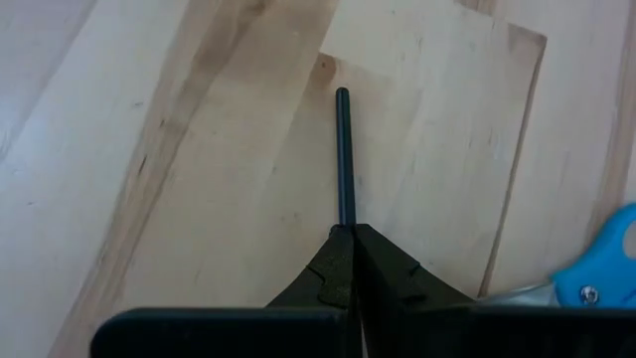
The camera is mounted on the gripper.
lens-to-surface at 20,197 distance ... 0.112 m
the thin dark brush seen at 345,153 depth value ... 0.120 m
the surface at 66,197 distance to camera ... 0.114 m
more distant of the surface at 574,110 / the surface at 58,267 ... The surface at 574,110
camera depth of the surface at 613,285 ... 0.114 m
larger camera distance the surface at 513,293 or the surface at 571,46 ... The surface at 571,46
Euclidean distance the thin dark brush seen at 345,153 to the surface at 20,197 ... 0.116 m
